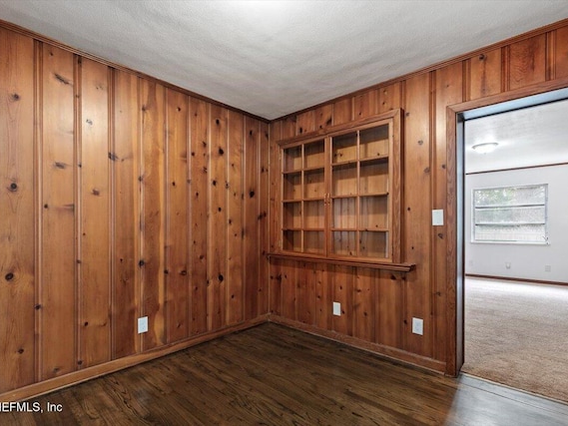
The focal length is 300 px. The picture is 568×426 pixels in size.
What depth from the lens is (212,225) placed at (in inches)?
124

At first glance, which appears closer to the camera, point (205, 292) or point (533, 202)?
point (205, 292)

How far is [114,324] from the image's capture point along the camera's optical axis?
2398 millimetres

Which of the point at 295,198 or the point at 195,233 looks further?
the point at 295,198

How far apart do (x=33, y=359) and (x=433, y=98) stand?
3603mm

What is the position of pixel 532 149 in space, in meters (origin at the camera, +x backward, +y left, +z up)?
(-5.43, -4.28, 1.10)

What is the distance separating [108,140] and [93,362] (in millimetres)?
1745

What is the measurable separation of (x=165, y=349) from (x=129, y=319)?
18.3 inches

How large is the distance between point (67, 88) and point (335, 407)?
2936mm

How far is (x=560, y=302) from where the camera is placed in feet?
16.3

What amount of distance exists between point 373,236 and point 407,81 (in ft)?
4.76

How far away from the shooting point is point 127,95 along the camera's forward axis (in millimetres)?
2512

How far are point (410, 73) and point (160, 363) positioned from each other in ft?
10.8

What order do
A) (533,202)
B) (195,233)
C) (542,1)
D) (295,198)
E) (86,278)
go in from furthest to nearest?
(533,202)
(295,198)
(195,233)
(86,278)
(542,1)

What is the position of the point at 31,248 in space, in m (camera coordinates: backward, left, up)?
(-2.01, 1.74, -0.25)

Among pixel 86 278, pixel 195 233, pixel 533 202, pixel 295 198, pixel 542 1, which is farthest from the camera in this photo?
pixel 533 202

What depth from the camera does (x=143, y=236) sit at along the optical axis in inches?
102

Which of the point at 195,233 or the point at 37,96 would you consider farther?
the point at 195,233

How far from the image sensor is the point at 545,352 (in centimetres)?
297

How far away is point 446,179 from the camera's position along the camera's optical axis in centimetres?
250

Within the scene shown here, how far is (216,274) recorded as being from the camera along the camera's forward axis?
3185 mm

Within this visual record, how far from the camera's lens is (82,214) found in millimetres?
2251

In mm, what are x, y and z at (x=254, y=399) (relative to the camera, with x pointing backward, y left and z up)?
(-2060, 207, -1271)
